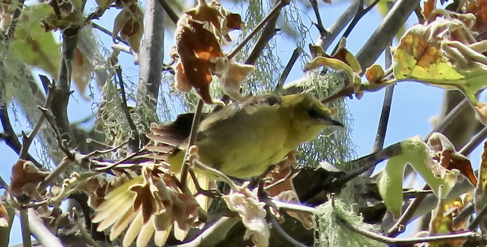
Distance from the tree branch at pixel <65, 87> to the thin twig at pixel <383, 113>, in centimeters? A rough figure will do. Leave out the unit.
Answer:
28
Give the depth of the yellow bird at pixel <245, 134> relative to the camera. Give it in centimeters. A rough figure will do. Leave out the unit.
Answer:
58
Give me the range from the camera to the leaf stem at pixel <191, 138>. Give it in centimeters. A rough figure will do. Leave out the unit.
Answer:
41
